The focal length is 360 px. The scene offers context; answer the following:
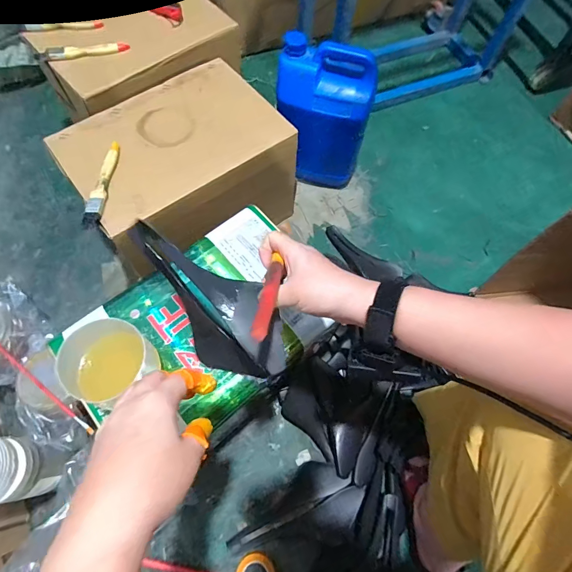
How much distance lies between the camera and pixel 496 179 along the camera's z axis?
0.912m

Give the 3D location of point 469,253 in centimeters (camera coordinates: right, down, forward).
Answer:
(42.5, -7.6, 82.4)

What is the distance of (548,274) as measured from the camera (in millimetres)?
602

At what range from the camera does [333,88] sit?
0.654 m

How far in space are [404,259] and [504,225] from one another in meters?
0.287

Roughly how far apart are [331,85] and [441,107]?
19.02 inches

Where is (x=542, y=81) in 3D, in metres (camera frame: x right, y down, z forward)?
(0.705, -0.564, 0.978)

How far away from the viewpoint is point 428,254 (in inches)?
31.85

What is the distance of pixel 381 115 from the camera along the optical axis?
0.921 meters

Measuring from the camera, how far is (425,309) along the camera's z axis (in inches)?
11.89

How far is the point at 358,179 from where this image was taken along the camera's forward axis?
2.905ft

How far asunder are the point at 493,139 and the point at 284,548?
108.0cm

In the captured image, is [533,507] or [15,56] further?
[15,56]

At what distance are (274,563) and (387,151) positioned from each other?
0.902 metres

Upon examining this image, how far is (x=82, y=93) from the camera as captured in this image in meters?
0.631

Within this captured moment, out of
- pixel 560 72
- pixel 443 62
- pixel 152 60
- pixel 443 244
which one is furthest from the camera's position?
pixel 443 62

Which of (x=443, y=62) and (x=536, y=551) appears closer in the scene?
(x=536, y=551)

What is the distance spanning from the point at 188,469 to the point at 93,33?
0.809 meters

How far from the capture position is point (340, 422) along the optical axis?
62.6 centimetres

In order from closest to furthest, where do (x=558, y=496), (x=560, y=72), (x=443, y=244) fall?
(x=558, y=496), (x=443, y=244), (x=560, y=72)

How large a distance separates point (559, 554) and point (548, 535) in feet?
0.046

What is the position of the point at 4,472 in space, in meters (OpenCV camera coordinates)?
(-0.365, 0.242, 0.461)

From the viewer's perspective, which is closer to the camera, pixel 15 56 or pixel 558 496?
pixel 558 496
